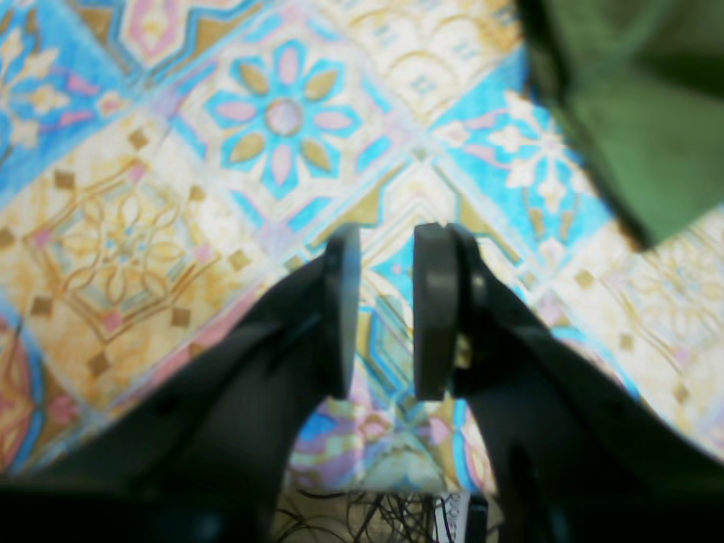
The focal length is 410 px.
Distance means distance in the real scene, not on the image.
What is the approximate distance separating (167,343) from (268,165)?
0.285 ft

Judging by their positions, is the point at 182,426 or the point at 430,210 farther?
the point at 430,210

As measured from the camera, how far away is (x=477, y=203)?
0.185 metres

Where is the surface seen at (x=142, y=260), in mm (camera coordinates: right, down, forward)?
(-92, -5, 182)

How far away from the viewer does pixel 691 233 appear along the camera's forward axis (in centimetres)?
18.3

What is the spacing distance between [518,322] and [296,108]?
0.505 ft

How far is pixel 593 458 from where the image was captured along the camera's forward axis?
5.4 cm

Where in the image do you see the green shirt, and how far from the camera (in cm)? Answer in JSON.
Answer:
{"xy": [680, 112], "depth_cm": 19.0}

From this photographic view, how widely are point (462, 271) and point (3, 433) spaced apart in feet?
0.633

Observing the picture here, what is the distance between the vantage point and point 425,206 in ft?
0.609

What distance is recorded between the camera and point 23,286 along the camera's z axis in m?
0.180

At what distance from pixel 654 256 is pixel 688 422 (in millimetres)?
77

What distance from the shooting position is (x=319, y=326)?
87 millimetres

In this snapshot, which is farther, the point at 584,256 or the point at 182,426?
the point at 584,256

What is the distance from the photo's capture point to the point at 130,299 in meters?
0.180

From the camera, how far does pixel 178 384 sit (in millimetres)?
68

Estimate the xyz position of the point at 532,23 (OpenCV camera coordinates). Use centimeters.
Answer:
(8.6, -12.5, 19.9)
